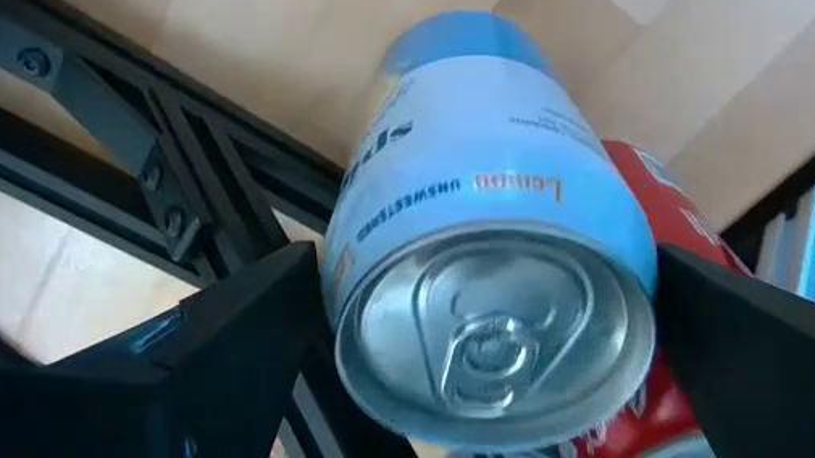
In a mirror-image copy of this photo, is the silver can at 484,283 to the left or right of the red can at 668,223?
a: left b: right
b

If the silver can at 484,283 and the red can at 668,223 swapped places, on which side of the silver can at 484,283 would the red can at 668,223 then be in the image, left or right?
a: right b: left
b

